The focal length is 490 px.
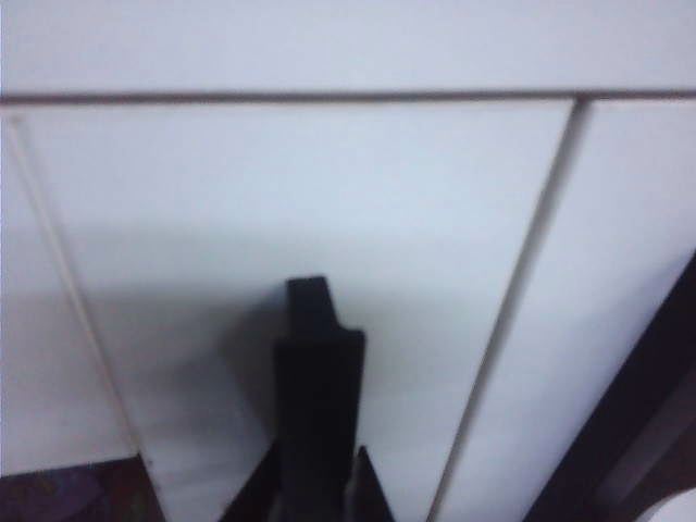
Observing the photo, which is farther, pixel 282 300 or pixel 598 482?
pixel 598 482

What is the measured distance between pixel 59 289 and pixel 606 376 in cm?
9.8

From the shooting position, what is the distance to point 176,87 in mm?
51

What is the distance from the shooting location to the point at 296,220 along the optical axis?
0.064 metres

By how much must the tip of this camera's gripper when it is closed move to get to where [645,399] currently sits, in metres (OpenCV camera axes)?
(0.066, -0.011, 0.003)

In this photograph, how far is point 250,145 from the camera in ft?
0.185

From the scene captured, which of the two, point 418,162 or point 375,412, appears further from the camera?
point 375,412

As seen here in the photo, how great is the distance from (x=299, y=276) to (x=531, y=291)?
0.125 feet

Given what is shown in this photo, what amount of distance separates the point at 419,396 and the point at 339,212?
45 mm

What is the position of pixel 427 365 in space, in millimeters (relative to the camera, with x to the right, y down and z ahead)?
(13, 18, 88)

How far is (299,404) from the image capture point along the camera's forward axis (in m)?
0.067

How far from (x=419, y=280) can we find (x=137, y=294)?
4.0cm

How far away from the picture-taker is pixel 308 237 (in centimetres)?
6.6

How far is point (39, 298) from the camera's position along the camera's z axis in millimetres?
65

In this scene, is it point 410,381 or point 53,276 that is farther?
point 410,381

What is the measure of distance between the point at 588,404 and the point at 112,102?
103mm

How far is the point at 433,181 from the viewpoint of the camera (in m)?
0.064

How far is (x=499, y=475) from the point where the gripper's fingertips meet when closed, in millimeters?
52

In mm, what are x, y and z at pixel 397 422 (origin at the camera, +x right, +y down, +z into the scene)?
(8, 32, 98)

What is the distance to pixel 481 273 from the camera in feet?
0.250

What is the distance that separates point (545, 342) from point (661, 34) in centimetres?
5.2

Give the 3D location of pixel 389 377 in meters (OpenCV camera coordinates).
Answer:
(0.006, 0.020, 0.087)

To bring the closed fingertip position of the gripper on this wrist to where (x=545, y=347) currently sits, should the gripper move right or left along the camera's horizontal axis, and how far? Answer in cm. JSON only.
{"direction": "right", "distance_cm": 4.4}

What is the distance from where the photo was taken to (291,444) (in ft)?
0.239
